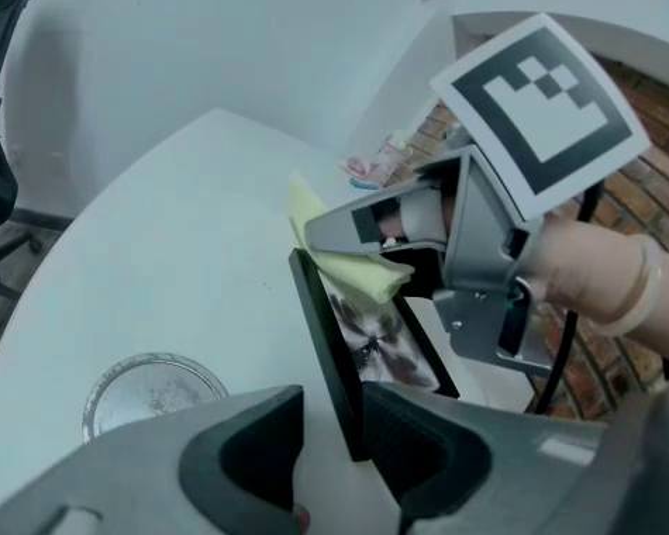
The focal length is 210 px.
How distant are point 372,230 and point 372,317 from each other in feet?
0.238

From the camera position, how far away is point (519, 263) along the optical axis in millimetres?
77

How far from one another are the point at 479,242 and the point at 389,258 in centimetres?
6.9

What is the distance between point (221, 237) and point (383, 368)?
152 millimetres

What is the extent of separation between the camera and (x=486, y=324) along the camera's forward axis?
10.7 centimetres

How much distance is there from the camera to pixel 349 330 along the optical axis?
0.141 m

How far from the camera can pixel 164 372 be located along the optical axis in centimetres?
7.2

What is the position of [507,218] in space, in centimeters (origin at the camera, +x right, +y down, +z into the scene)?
(7.4, -2.2, 7.6)

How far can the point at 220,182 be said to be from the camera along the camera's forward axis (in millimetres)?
207

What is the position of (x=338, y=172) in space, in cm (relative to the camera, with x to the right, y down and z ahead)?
(1.1, -24.6, 52.8)

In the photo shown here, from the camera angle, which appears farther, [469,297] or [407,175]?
[407,175]

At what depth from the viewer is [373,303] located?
0.581 feet

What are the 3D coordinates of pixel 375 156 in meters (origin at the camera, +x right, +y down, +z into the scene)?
(0.129, -0.351, 0.633)

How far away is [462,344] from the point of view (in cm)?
11.8

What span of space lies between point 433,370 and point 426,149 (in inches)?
27.63

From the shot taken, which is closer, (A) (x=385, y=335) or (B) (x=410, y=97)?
(A) (x=385, y=335)

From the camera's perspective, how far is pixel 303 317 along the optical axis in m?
0.140

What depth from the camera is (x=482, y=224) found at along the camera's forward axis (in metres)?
0.084

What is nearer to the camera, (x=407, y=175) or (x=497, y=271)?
(x=497, y=271)

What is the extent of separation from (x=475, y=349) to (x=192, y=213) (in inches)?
8.99

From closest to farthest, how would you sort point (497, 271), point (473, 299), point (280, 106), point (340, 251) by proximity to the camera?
point (497, 271) → point (473, 299) → point (340, 251) → point (280, 106)

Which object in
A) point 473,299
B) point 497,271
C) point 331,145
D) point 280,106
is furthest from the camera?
point 331,145

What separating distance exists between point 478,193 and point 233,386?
14.3 centimetres
